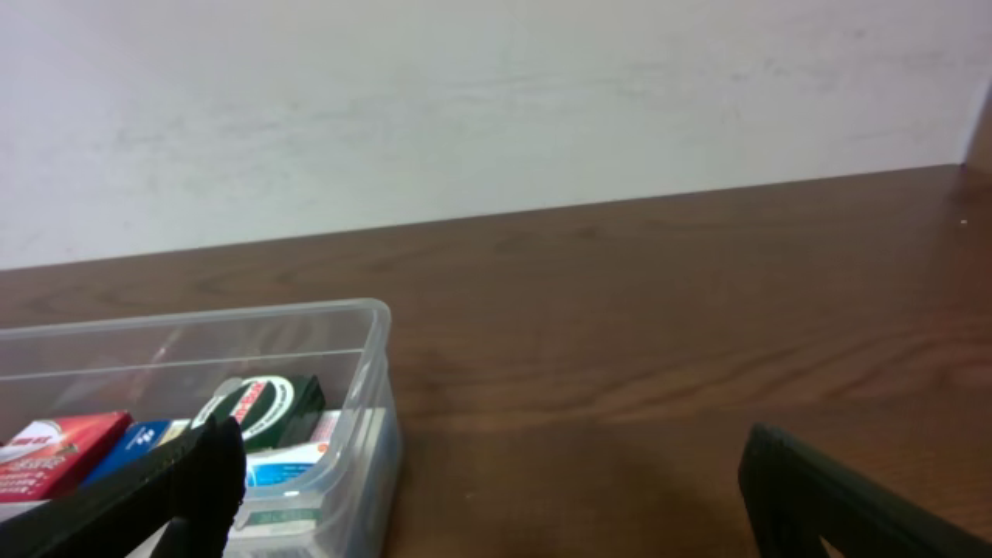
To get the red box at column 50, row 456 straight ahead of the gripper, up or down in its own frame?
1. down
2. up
1.
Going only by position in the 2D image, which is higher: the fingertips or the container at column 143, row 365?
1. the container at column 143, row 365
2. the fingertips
1.
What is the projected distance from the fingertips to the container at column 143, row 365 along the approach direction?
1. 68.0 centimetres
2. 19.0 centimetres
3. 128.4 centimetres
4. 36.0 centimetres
2.
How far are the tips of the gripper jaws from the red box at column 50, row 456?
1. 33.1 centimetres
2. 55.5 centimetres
1.
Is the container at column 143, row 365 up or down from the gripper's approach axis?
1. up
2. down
2.
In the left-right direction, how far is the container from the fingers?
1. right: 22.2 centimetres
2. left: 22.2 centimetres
2.
